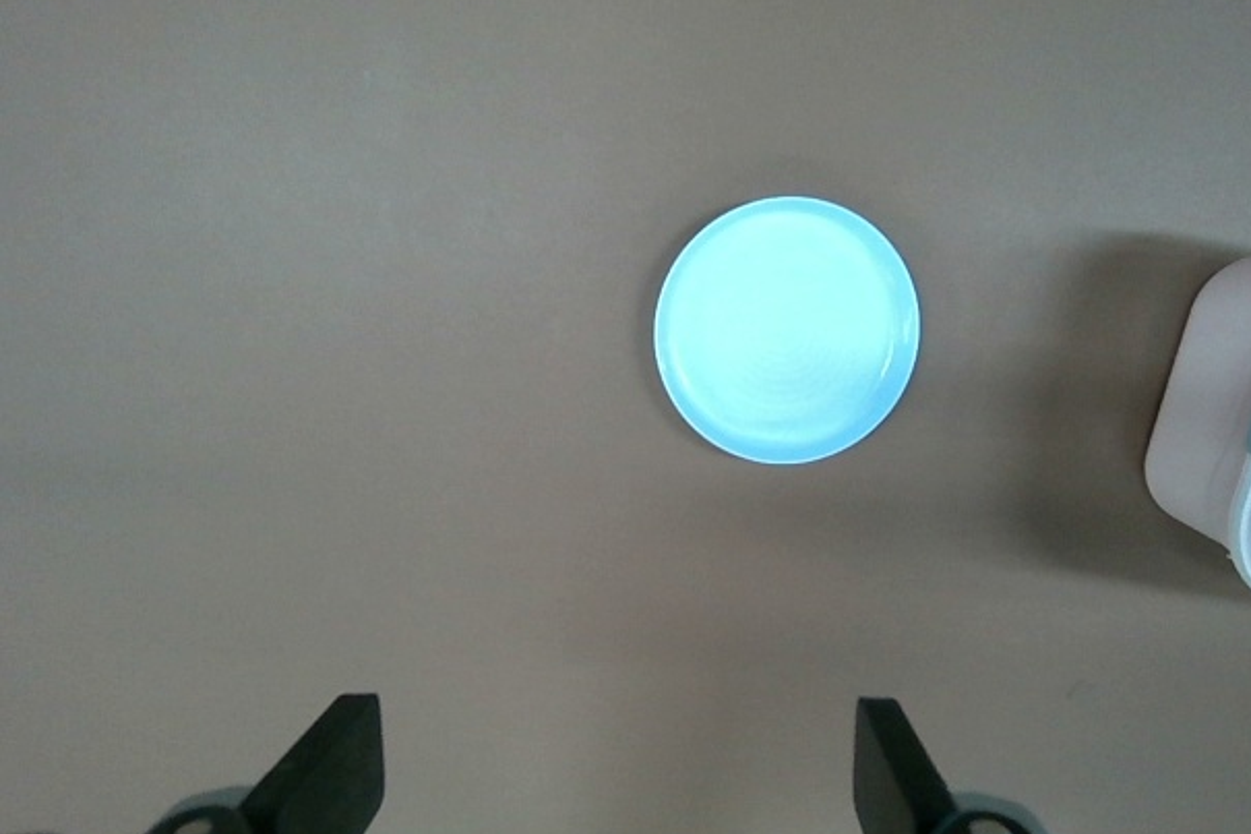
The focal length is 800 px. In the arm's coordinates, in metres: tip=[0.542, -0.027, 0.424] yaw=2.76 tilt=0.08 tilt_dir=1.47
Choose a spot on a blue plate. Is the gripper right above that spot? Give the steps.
Blue plate: at (788, 307)
Where the gripper would land: (641, 430)
Offset right in the picture ~ 0.107 m
Offset up in the picture ~ 0.087 m
Picture right, in the arm's axes = (cos(yaw), sin(yaw)) = (cos(2.76), sin(2.76)) = (-0.928, 0.372)
Picture up, in the arm's axes = (-sin(yaw), cos(yaw)) = (-0.372, -0.928)
Move = offset right * picture right + offset up * picture up = 0.107 * (-0.928, 0.372) + 0.087 * (-0.372, -0.928) = (-0.132, -0.041) m
Goal = tip + move = (0.542, -0.027) + (-0.132, -0.041) = (0.410, -0.068) m
Length of the move = sqrt((-0.132)**2 + (-0.041)**2) = 0.138 m
Lined up (within 0.02 m)? 0.138 >= 0.02, so no
